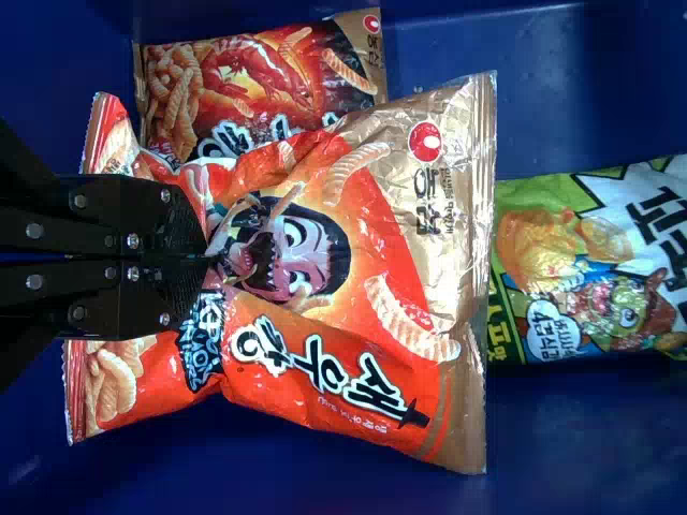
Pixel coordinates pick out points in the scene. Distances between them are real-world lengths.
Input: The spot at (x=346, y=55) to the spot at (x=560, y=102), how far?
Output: roughly 0.135 meters
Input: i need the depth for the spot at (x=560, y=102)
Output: roughly 0.258 meters
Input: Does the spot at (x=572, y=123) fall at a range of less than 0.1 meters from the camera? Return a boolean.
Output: false
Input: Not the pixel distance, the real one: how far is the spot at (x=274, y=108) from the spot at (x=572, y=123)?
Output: roughly 0.179 meters
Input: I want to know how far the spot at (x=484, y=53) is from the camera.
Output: roughly 0.260 meters
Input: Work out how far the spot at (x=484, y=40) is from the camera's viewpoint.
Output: roughly 0.260 meters
